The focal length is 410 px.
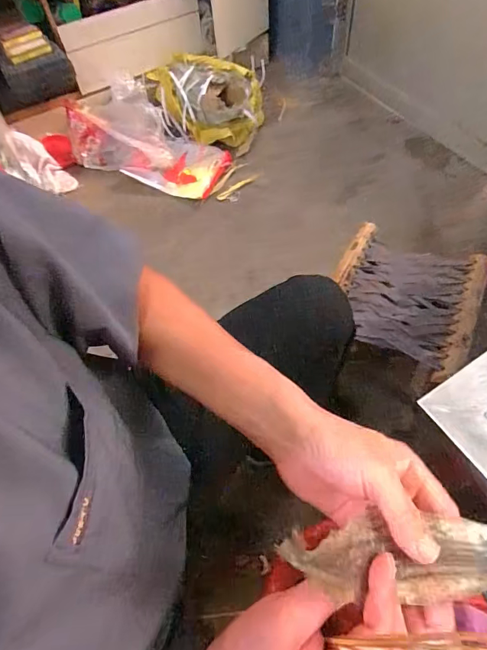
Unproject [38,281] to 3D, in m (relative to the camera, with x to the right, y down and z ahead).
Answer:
(-0.123, -0.028, 0.244)

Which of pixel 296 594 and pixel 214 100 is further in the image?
pixel 214 100

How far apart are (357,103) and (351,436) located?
142.6cm

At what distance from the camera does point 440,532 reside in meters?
0.292

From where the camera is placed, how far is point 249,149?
1.339m

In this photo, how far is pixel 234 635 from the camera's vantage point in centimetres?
27.7

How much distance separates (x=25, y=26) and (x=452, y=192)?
1294 mm

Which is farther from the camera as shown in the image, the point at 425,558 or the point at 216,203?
the point at 216,203

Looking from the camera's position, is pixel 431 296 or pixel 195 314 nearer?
pixel 195 314

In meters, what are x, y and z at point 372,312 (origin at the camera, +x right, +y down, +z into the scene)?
(0.224, -0.026, 0.718)

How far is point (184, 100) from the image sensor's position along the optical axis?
1253 millimetres

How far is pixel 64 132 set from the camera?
4.168ft

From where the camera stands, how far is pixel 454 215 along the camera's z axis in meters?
1.141

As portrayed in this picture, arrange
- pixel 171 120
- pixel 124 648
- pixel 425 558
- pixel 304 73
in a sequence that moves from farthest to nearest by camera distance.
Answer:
1. pixel 304 73
2. pixel 171 120
3. pixel 124 648
4. pixel 425 558

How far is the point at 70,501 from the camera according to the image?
0.252 m

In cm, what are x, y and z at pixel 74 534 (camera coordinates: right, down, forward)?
(-10.1, 12.3, 25.5)

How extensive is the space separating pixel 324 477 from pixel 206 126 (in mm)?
1207

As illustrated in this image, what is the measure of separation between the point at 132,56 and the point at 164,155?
0.341 metres

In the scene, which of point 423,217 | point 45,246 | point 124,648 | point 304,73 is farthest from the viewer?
point 304,73

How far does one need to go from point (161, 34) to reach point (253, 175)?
587 millimetres

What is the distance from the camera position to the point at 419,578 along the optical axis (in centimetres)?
28.0

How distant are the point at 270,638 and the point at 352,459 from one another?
0.379 ft

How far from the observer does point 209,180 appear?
1227mm
